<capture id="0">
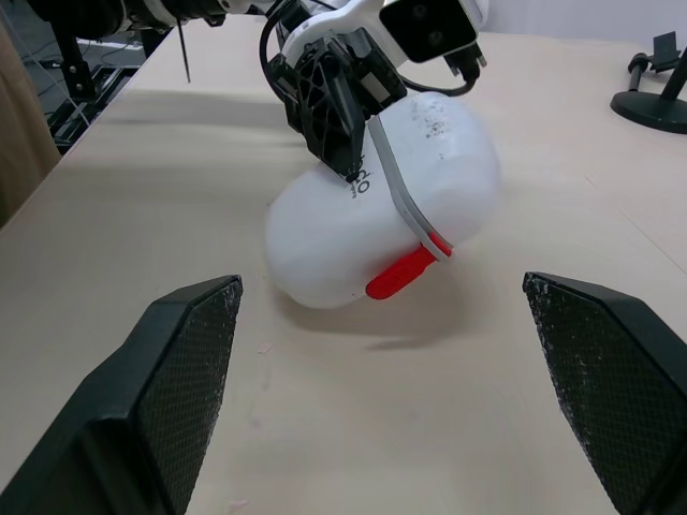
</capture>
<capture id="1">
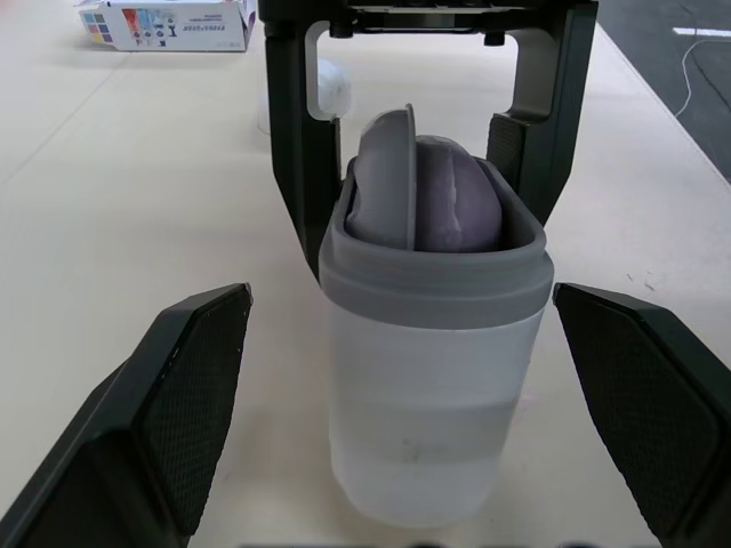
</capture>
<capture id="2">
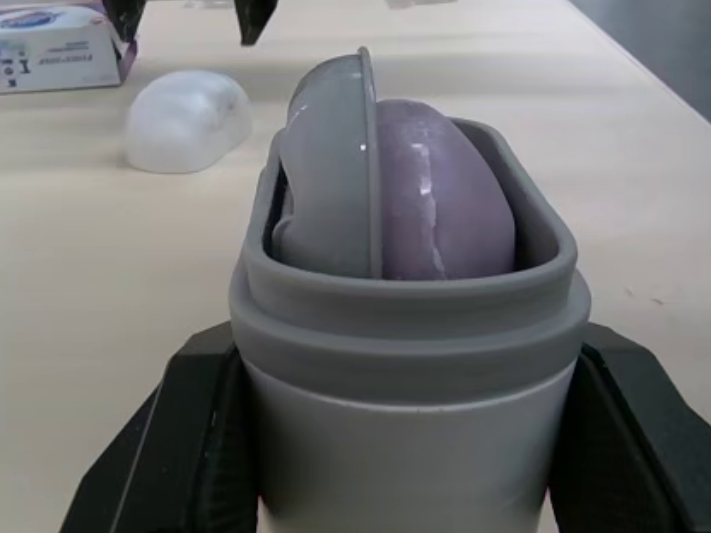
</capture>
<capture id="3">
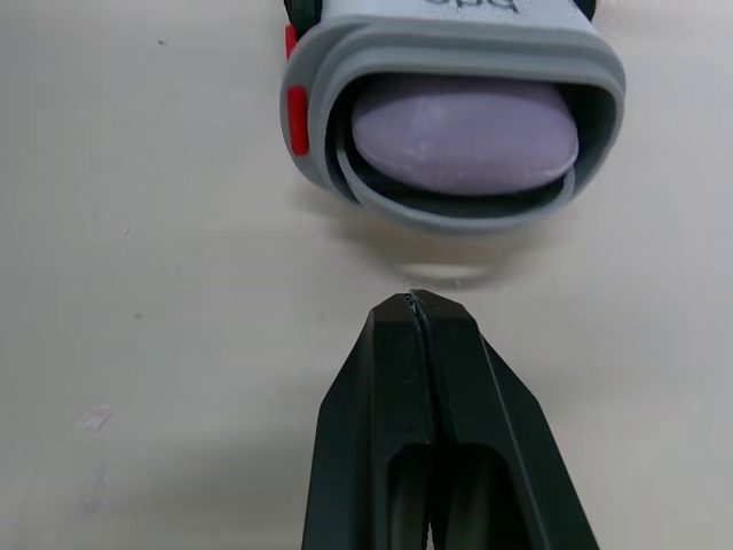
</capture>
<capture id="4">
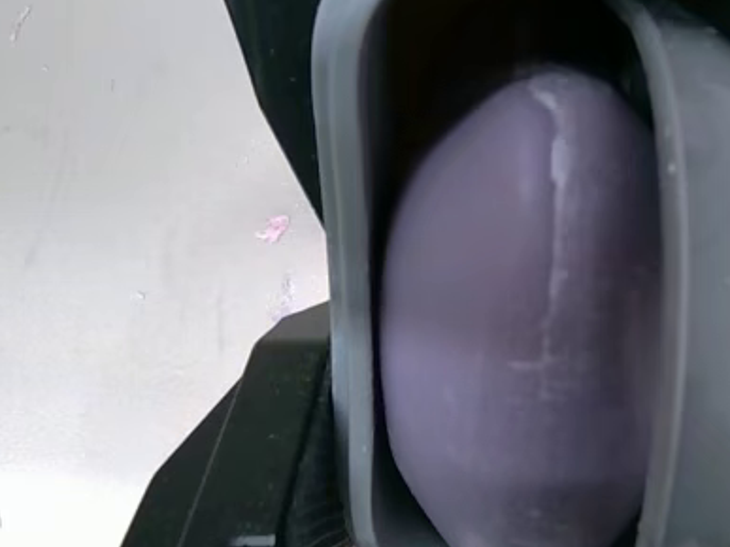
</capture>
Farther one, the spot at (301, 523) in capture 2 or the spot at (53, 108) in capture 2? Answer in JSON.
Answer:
{"result": "spot at (53, 108) in capture 2"}
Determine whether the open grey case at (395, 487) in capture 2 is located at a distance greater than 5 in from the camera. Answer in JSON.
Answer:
{"result": false}
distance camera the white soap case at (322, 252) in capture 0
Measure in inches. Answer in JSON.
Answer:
{"result_in": 6.9}
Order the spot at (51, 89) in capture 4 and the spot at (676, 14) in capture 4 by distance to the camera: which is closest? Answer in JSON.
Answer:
{"result": "spot at (676, 14) in capture 4"}
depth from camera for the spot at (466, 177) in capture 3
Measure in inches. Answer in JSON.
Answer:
{"result_in": 3.6}
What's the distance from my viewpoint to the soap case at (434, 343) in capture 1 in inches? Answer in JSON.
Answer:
{"result_in": 3.0}
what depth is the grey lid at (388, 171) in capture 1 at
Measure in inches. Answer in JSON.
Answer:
{"result_in": 3.1}
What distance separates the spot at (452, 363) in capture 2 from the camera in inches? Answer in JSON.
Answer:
{"result_in": 2.6}
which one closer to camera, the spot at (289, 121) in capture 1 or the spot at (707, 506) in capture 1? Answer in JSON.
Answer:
{"result": "spot at (707, 506) in capture 1"}
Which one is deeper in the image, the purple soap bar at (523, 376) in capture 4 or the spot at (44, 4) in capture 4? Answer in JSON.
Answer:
{"result": "spot at (44, 4) in capture 4"}
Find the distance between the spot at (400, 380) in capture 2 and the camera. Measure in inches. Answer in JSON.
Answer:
{"result_in": 2.6}
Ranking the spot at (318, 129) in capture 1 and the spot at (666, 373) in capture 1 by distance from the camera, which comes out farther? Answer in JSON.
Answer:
{"result": "spot at (318, 129) in capture 1"}
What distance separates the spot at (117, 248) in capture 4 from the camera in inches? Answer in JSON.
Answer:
{"result_in": 5.7}
